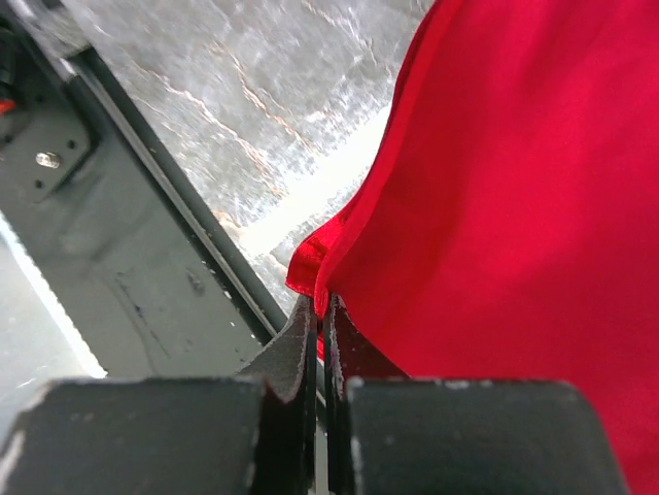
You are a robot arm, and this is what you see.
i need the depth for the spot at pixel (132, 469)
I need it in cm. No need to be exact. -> The spot at pixel (132, 469) sits about 3 centimeters away.
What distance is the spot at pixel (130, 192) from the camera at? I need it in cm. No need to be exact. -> The camera is 26 centimeters from the spot at pixel (130, 192).
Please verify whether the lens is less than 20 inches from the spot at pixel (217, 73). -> yes
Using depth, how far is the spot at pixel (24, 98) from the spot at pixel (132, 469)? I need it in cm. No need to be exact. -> Roughly 33 centimeters.
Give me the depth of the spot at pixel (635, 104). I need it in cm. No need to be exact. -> Somewhere near 17 centimeters.
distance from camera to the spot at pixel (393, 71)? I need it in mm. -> Close to 205 millimeters.
